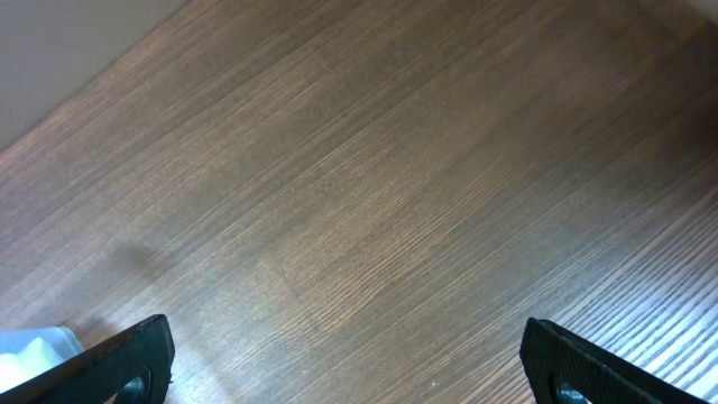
the spot at [208, 221] distance from lens:
37 cm.
sensor-to-spot at [609, 281] distance:
33 cm.
the spot at [498, 332] depth estimate:
33 cm.
camera range to the spot at [422, 204]:
36 cm.
line length the spot at [208, 221] to the spot at [609, 281]:
39 cm.
camera range to the spot at [94, 27]:
37 cm.
the spot at [283, 249] camera distance:
36 cm.
the spot at [42, 162] depth:
40 cm.
